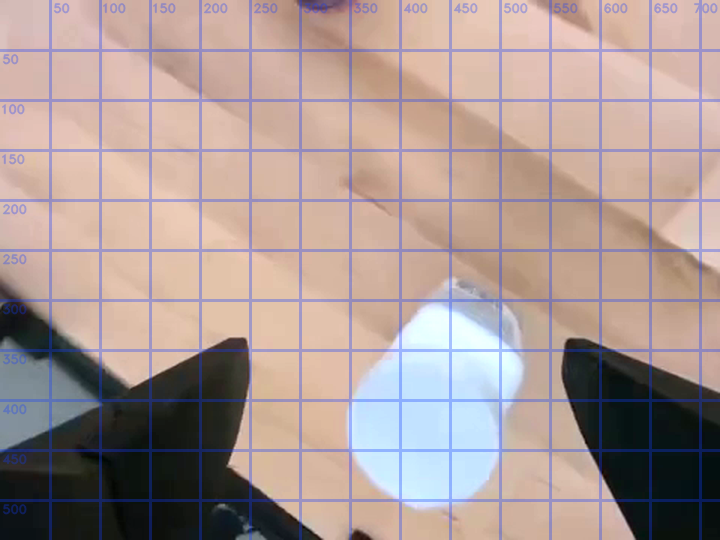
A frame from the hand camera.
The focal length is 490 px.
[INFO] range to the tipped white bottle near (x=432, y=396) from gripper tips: 0.6 inches
